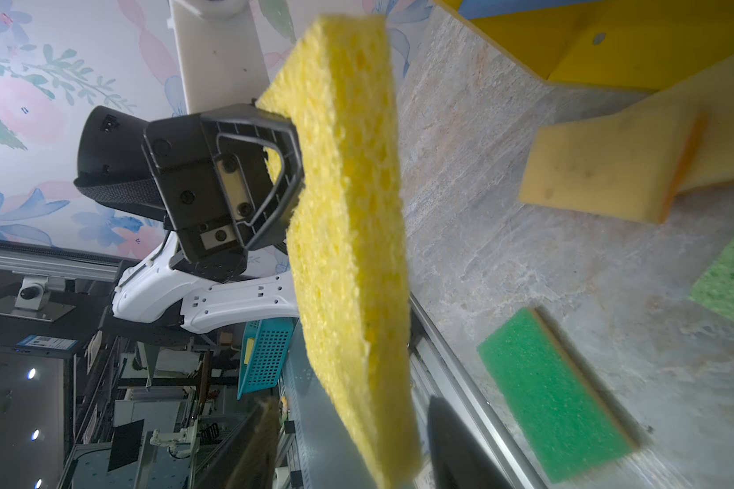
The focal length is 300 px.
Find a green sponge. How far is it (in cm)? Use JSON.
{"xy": [576, 437], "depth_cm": 23.0}
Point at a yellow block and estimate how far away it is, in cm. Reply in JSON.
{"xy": [606, 165], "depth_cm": 22.1}
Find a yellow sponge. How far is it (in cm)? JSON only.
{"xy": [331, 90], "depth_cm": 7.0}
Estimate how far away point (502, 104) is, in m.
0.368
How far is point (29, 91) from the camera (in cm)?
46.3
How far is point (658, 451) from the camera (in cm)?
20.5
